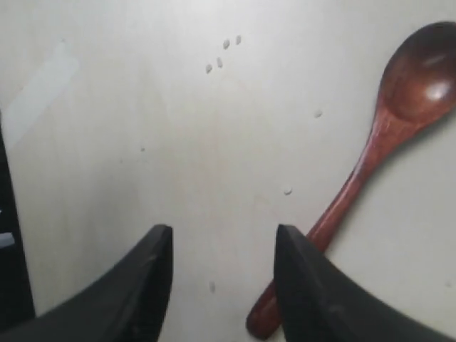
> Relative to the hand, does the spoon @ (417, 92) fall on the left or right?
Right.
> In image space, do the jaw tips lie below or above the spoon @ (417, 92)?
Below.
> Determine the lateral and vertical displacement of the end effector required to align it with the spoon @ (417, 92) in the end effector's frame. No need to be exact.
9 centimetres to the right / 4 centimetres up.
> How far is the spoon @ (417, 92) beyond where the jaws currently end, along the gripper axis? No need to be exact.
7 centimetres.
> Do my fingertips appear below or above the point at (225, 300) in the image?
Above.
